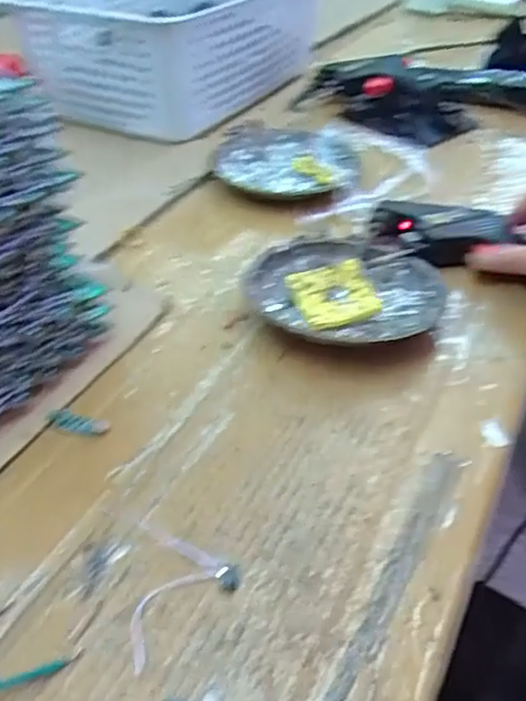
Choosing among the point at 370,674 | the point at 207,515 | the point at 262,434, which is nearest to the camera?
the point at 370,674

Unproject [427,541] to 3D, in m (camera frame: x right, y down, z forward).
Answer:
(0.086, 0.100, 0.327)

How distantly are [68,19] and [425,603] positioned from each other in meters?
0.634

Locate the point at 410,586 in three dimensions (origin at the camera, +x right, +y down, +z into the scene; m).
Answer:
(0.071, 0.115, 0.303)

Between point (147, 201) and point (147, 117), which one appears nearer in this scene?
point (147, 201)

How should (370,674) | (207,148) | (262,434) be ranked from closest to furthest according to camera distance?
(370,674)
(262,434)
(207,148)

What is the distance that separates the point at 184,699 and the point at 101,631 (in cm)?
5.1

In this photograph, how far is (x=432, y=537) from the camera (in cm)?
32.8

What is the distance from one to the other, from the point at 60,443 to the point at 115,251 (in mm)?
216

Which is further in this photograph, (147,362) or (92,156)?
(92,156)

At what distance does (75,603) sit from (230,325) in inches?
8.94

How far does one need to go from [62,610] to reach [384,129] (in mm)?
637

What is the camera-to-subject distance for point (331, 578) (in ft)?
1.022

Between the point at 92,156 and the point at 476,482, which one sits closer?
the point at 476,482

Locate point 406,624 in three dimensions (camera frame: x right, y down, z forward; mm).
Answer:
(67, 128, 292)

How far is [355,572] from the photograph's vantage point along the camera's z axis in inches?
12.40

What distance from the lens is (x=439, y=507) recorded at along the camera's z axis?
0.343m

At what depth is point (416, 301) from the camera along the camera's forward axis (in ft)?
1.579

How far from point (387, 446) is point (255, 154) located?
40.9 centimetres

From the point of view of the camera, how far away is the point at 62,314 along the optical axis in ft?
1.301

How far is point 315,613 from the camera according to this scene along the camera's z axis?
0.298 meters

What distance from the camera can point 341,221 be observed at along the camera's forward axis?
0.578m

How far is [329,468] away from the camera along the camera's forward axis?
36.4 cm
